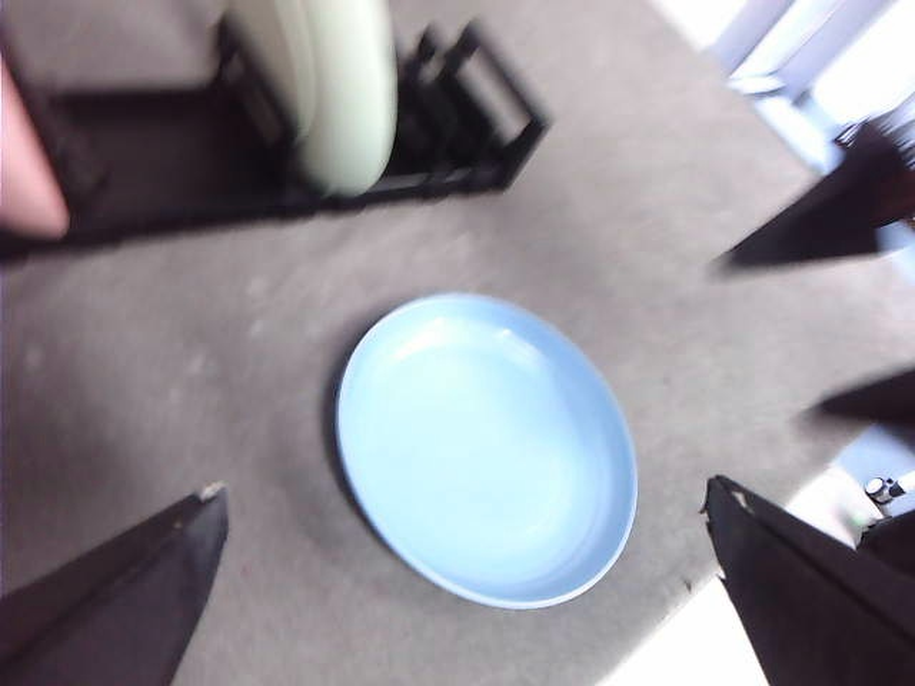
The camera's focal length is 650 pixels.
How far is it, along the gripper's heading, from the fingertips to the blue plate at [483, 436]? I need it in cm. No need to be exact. Estimated 26 cm.
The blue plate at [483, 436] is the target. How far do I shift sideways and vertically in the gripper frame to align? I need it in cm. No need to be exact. Move the gripper 1 cm to the right and 13 cm down.
